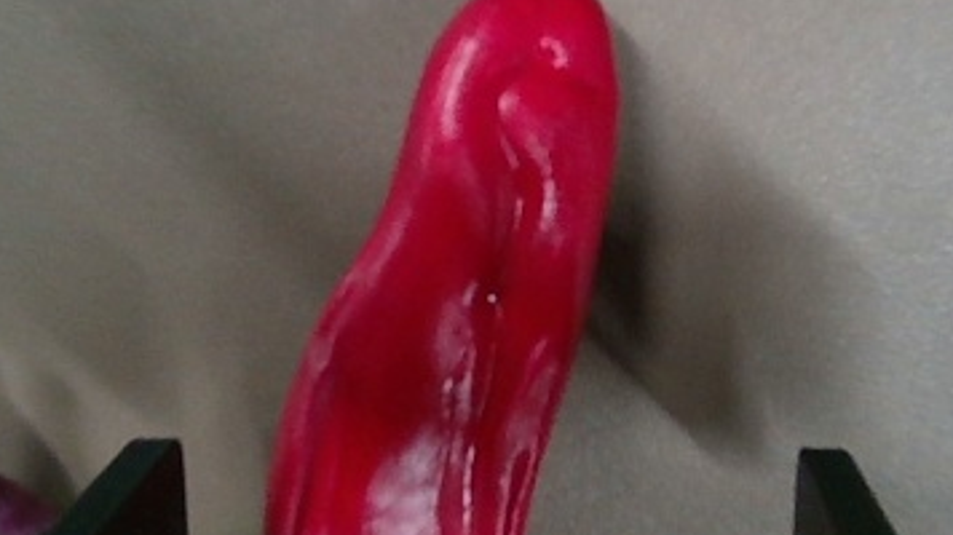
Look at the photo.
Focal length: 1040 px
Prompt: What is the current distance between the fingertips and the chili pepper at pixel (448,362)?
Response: Something like 4.6 cm.

